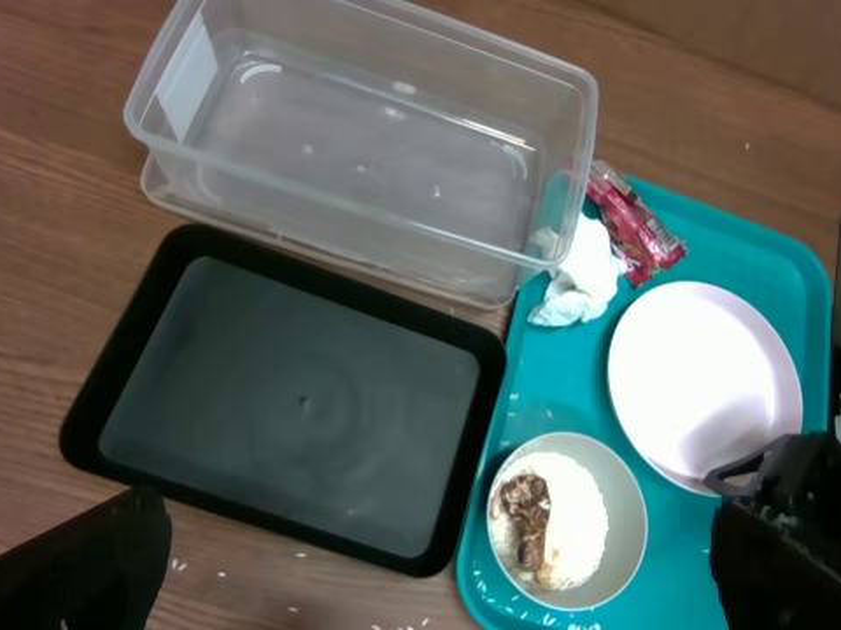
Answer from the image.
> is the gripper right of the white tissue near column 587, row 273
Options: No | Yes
No
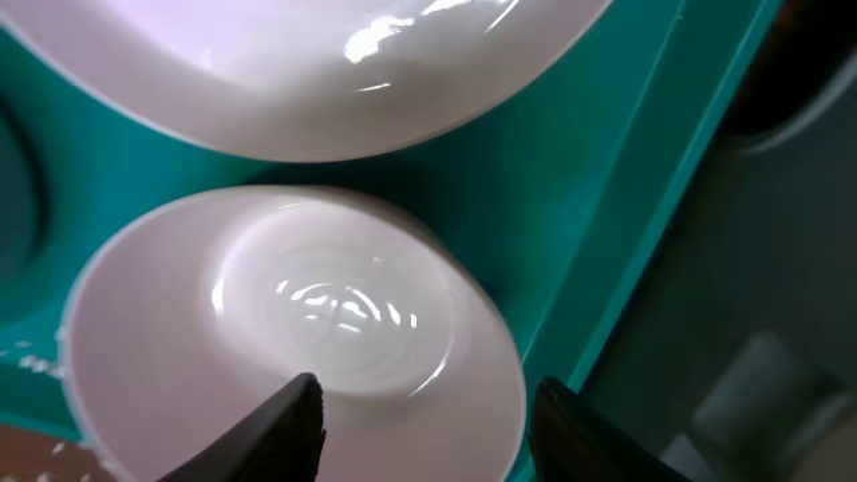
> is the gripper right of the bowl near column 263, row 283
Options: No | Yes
Yes
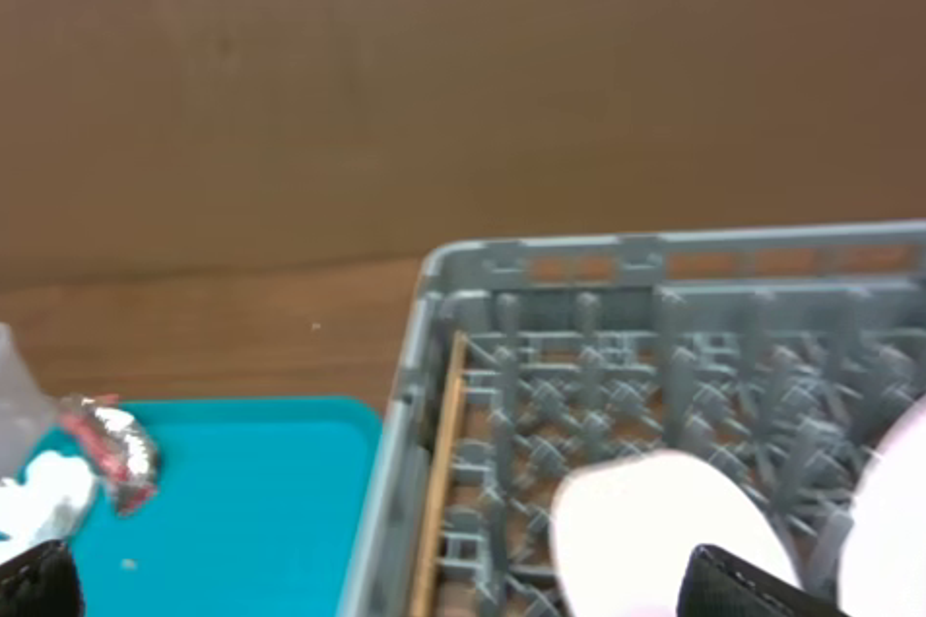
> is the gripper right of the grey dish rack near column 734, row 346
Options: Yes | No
No
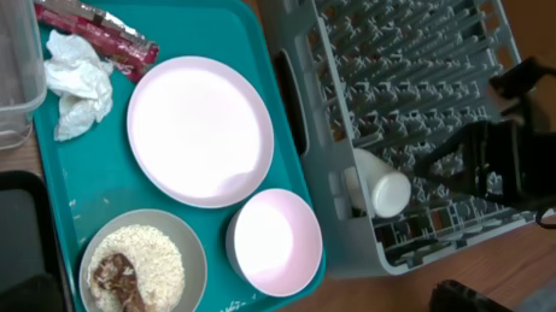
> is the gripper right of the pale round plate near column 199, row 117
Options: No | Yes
Yes
